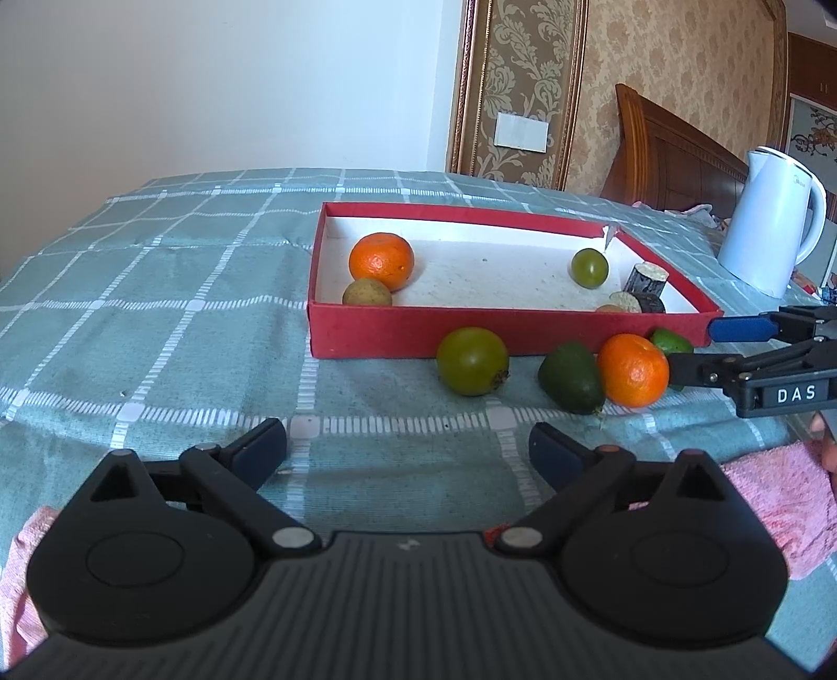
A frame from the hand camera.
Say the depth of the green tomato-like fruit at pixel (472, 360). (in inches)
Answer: 6.9 in.
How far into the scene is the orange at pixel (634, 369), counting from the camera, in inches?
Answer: 7.0 in.
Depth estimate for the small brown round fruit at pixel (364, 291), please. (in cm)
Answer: 21.6 cm.
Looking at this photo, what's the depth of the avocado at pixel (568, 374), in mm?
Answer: 179 mm.
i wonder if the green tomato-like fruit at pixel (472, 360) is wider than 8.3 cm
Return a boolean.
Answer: False
